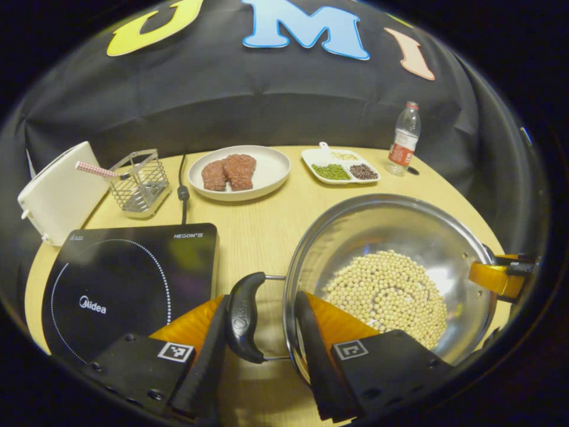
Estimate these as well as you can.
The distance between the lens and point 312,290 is 188 millimetres.
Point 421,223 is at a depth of 219 millimetres.
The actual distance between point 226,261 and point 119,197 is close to 259 millimetres.
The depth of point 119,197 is 258 millimetres.
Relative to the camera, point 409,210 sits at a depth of 217 millimetres.
